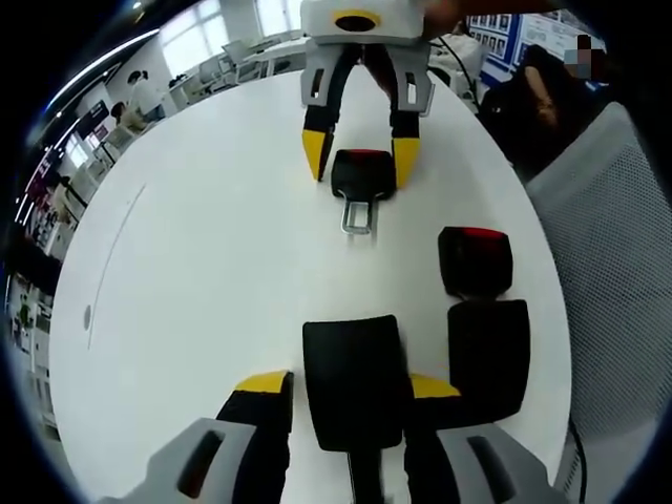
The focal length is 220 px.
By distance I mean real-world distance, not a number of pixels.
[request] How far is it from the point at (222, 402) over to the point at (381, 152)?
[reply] approx. 24.4 centimetres
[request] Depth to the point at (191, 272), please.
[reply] approx. 17.0 centimetres
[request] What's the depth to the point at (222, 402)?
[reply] approx. 12.4 centimetres
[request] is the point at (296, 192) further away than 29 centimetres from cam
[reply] no
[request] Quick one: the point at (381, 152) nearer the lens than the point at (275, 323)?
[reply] no
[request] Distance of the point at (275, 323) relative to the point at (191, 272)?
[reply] approx. 10.1 centimetres
